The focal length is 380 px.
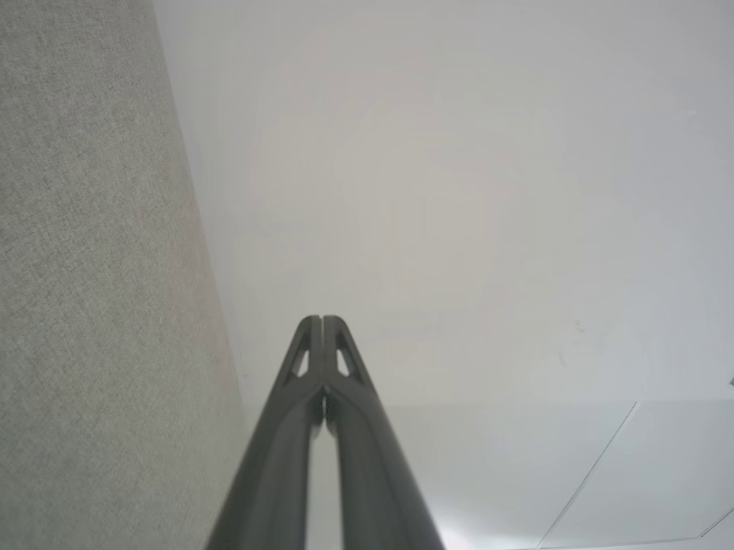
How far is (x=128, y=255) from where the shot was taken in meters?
0.228

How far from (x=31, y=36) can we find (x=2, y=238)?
0.097 metres

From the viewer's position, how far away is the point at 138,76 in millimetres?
249

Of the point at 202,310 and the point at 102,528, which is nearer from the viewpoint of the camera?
the point at 102,528

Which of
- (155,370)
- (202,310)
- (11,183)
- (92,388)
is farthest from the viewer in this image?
(202,310)

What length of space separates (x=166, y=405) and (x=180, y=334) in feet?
0.195

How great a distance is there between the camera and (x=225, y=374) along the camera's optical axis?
0.456 meters

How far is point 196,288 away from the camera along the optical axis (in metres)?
0.353

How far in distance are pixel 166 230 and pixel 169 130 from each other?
95mm

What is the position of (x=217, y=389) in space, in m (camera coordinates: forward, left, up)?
(0.419, 0.172, -0.132)

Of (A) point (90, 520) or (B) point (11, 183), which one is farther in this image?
(A) point (90, 520)

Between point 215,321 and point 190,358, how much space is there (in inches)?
3.44

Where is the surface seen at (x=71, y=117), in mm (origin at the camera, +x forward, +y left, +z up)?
(176, 155, 84)

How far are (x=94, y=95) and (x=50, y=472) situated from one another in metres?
0.204

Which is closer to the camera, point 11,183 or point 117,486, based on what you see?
point 11,183

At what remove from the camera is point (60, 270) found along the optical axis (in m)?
0.168

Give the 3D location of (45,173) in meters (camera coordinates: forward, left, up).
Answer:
(0.158, 0.153, 0.048)

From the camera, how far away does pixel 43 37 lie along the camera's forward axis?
0.155 meters

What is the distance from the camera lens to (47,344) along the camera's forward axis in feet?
0.524

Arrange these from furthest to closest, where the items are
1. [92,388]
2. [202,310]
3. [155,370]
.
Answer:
[202,310]
[155,370]
[92,388]

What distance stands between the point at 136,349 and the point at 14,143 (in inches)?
5.70

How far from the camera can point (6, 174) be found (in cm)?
13.7

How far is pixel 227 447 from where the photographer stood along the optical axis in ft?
1.492
